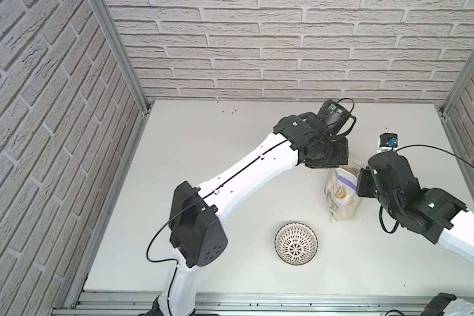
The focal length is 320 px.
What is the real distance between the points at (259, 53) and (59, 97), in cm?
59.4
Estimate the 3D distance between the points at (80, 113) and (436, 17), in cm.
108.3
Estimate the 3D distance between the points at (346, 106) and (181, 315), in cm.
90.0
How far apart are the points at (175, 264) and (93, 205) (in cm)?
53.9
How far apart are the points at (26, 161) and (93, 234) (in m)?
0.358
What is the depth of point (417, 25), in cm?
100.2
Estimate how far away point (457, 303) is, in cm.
65.3
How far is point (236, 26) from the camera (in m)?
1.002
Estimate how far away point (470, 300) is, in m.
0.637
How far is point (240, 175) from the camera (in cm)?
52.2
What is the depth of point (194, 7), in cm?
95.2
